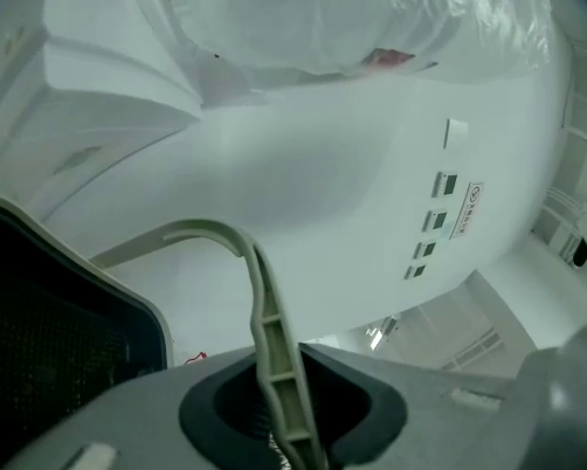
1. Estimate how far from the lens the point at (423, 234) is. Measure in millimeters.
It's 543 mm away.
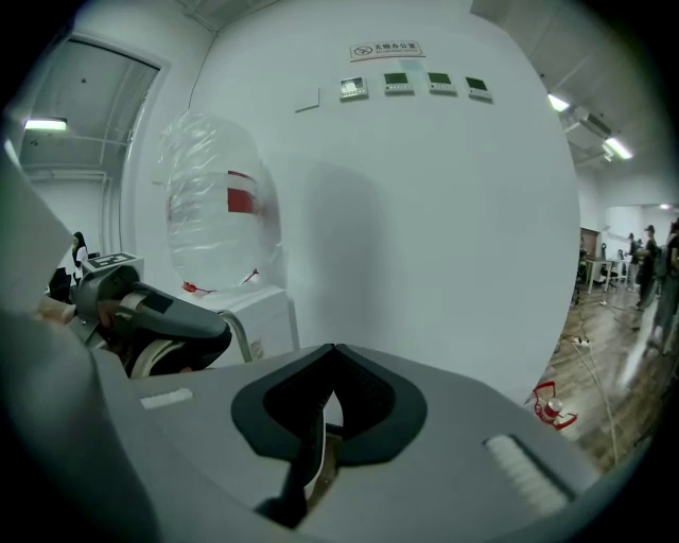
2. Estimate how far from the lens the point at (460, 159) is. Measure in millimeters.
It's 295 mm away.
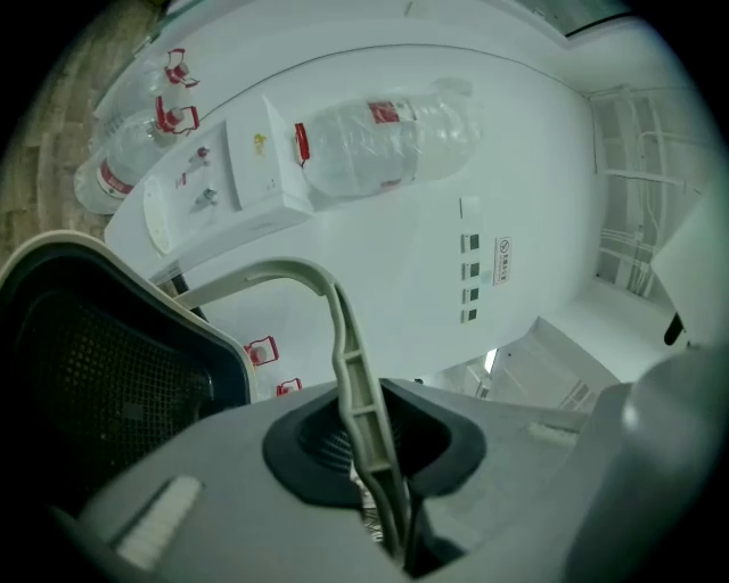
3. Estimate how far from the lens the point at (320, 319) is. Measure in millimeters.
It's 728 mm away.
